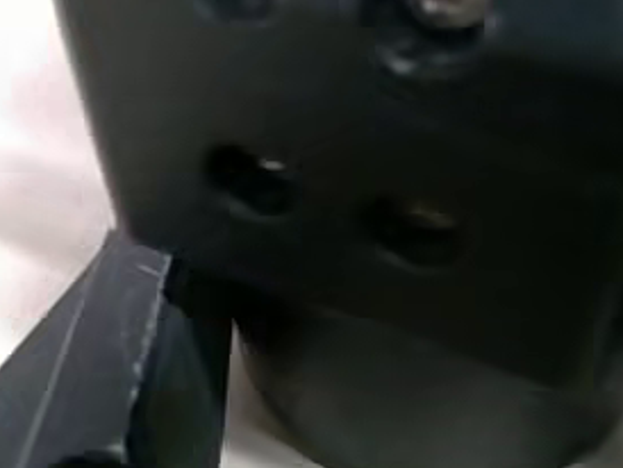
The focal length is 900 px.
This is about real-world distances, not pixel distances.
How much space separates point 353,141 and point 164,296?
0.079 feet

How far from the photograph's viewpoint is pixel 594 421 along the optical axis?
90mm

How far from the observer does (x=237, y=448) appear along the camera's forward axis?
9.8 cm

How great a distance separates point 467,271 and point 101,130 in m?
0.025

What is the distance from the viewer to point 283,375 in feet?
0.292

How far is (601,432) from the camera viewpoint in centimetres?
9.4

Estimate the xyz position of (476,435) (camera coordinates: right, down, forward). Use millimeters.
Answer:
(15, 19, 85)

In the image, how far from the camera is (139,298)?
0.230ft

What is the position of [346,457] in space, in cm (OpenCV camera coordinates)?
(0.4, 2.2, 9.3)

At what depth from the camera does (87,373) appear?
0.066 metres

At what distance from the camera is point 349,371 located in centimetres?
8.1

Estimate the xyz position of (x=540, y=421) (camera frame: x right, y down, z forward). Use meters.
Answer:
(0.021, 0.017, 0.085)

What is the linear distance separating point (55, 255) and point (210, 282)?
0.140 ft

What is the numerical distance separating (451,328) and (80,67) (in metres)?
0.029

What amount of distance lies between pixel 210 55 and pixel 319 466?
56mm

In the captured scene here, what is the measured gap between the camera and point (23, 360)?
0.068 meters

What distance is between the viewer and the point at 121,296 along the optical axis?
0.071m

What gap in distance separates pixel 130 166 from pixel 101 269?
0.050ft
